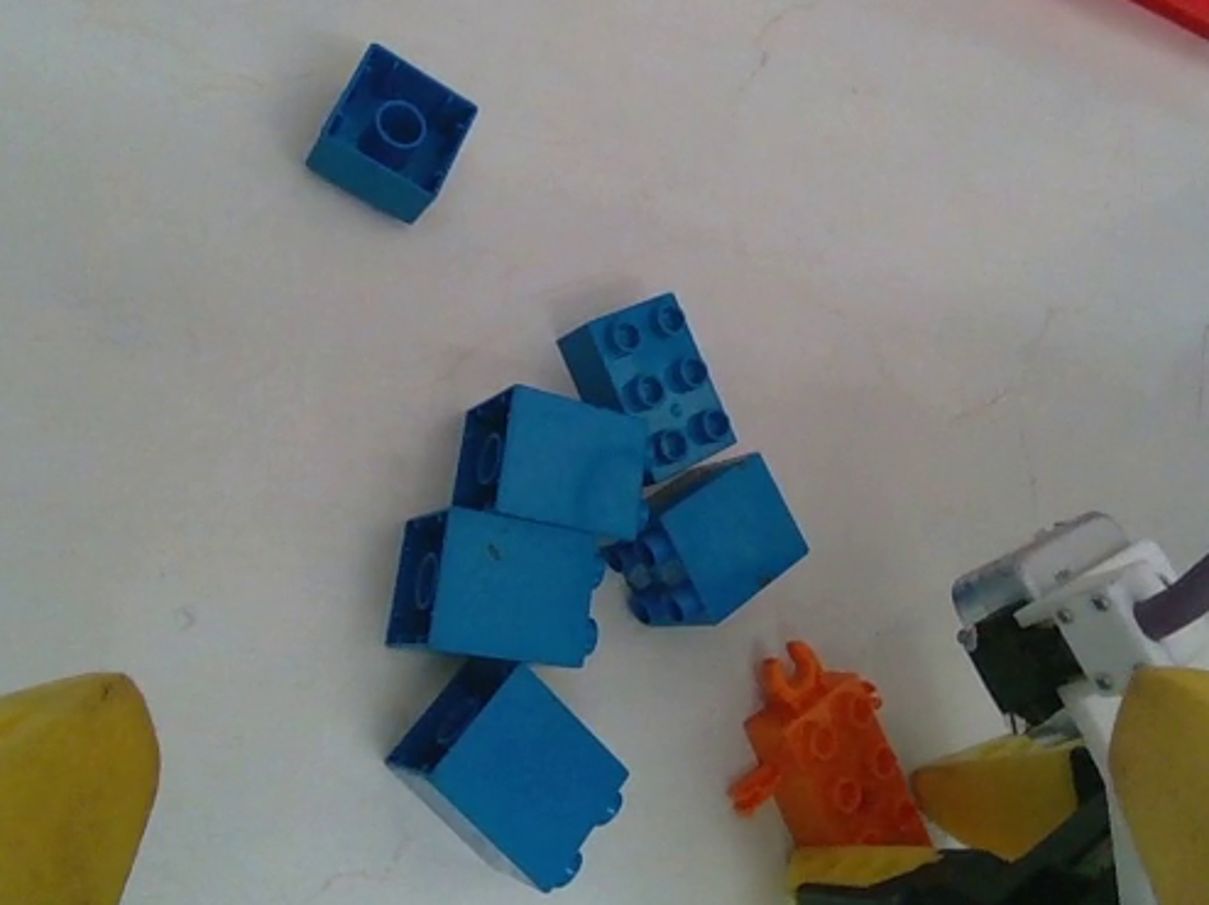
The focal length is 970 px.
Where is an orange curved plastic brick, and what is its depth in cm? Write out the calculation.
Position in the image: (828, 769)
Edge pixels: (829, 673), (829, 845)
Apparent span = 845 - 673 = 172 px
True span ≈ 4.5 cm
Distance from the camera = focal length · true span / apparent span = 970 · 4.5 / 172 = 25.4 cm
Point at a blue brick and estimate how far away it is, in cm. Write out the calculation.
Position in the image: (498, 757)
Edge pixels: (439, 698), (584, 843)
Apparent span = √((584 - 439)² + (843 - 698)²) = 205 px
True span ≈ 4.7 cm
Distance from the camera = focal length · true span / apparent span = 970 · 4.7 / 205 = 22.2 cm
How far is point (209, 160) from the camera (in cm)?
23.9
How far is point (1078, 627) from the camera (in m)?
0.197
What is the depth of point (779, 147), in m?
0.342
